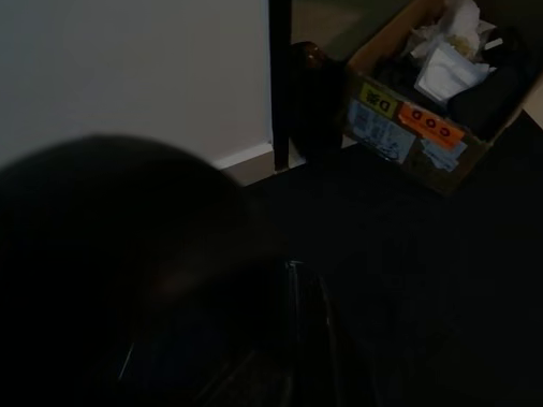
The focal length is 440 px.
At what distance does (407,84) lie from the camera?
2.577 ft

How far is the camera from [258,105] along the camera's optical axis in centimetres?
68.4

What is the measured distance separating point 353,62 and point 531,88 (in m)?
0.308

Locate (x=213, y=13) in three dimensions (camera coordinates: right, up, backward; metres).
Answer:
(-0.068, 0.222, -0.519)

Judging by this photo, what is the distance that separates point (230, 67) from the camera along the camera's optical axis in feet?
1.966

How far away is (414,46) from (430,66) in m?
0.134

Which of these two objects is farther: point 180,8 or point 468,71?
point 468,71

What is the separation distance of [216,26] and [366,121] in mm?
372

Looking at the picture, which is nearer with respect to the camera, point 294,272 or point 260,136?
point 294,272

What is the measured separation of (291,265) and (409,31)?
0.915m

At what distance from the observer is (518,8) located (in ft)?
2.879

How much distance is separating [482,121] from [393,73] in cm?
18.8

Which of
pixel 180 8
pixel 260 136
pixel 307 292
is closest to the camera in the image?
pixel 307 292

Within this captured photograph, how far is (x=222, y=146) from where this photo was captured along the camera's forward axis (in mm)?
732

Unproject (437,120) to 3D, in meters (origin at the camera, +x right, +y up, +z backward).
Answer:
(0.270, 0.135, -0.705)

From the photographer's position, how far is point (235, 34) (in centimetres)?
55.9

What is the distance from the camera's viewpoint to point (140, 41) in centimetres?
50.7

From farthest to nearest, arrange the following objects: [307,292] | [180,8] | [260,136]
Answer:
[260,136], [180,8], [307,292]

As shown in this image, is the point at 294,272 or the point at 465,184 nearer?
the point at 294,272

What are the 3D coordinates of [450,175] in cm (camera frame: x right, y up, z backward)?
(31.7, 5.0, -76.4)

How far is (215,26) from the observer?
1.756 ft

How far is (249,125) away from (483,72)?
1.441ft

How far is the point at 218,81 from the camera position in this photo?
0.610 metres
